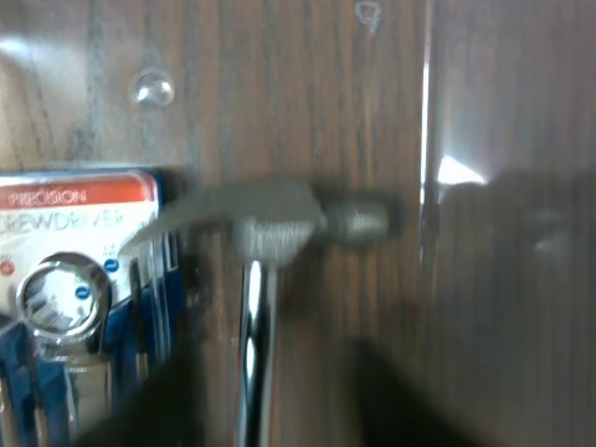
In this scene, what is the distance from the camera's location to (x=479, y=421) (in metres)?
0.149

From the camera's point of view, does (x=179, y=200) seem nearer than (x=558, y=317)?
Yes

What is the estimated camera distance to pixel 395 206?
5.12 inches

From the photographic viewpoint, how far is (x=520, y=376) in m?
0.149

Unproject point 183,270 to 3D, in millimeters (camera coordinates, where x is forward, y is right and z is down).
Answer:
(119, -34, 14)

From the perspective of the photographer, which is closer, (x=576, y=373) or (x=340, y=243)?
(x=340, y=243)

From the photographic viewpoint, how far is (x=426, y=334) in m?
0.139

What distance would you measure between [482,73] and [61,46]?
0.124 meters

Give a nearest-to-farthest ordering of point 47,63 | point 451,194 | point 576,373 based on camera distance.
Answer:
point 47,63
point 451,194
point 576,373

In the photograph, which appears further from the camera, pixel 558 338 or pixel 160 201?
pixel 558 338

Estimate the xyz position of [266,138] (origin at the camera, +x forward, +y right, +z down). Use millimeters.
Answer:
(120, -10, -25)

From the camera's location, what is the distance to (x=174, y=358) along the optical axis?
0.084 m

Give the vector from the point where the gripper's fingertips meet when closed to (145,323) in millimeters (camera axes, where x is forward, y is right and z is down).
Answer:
(18, -37, -6)

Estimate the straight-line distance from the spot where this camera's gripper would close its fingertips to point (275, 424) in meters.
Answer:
0.054

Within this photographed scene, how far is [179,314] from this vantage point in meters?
0.119

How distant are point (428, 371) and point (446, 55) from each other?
10.3 centimetres

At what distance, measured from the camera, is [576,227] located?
0.142 meters

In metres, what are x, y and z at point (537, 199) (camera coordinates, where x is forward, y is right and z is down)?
(0.138, 0.078, -0.008)

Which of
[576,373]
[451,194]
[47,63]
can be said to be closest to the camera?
[47,63]

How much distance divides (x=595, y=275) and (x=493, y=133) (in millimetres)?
64

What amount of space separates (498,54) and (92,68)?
0.121 m

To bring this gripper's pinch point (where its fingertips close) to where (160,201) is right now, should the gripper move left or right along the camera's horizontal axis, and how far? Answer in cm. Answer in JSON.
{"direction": "left", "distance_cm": 3.2}

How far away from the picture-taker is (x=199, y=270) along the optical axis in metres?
0.122

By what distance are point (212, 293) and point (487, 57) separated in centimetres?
11.1

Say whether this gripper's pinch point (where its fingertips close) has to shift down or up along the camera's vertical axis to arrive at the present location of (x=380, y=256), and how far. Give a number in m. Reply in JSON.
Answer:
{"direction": "up", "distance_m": 0.024}

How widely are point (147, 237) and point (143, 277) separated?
0.038 ft

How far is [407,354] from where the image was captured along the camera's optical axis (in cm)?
13.9
